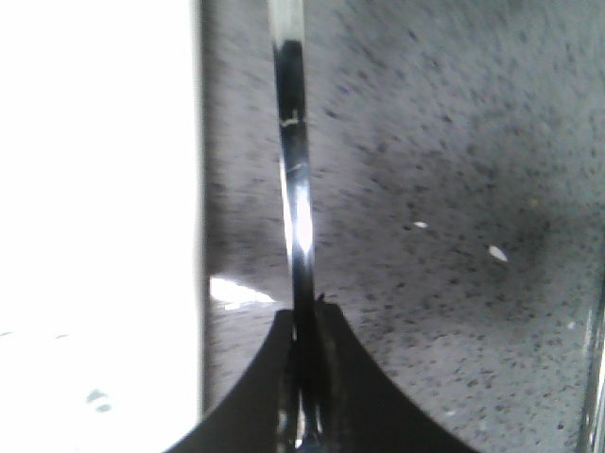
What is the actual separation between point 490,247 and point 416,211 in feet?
0.101

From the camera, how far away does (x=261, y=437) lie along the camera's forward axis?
6.4 centimetres

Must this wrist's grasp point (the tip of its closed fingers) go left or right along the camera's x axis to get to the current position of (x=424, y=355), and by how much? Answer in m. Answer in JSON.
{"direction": "right", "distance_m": 0.045}

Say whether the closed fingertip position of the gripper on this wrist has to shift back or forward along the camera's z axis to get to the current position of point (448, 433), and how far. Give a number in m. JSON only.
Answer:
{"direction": "back", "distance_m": 0.052}

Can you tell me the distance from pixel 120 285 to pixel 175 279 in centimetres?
2.1

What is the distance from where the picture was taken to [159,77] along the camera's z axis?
0.163 m

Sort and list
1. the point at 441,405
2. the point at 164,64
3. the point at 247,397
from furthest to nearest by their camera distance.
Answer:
the point at 441,405, the point at 164,64, the point at 247,397

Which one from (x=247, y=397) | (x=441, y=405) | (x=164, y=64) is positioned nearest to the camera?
(x=247, y=397)

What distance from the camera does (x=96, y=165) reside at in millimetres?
168

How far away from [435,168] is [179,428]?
13.9 centimetres

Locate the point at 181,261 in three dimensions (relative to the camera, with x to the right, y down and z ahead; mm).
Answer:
(-43, 17, 169)

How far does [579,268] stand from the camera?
0.574 ft

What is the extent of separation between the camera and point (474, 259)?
175mm

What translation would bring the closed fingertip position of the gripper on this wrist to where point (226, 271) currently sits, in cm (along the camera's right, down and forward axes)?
(-3.0, -1.1, 5.9)

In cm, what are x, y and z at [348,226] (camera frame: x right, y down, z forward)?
(1.8, 0.4, 17.3)

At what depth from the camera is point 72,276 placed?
174 mm

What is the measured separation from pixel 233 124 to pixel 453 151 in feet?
0.263

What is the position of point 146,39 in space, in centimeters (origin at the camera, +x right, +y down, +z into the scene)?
(-5.2, -6.1, 16.1)

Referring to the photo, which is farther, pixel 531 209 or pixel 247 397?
pixel 531 209

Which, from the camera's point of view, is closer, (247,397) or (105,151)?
(247,397)

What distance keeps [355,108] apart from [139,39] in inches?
3.10

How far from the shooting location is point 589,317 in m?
0.178

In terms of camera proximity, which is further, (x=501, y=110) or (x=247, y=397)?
(x=501, y=110)

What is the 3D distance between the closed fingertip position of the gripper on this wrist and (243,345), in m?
0.070

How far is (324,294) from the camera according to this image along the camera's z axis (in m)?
0.177

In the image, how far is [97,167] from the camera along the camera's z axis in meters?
0.169

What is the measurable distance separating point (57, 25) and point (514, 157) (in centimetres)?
16.7
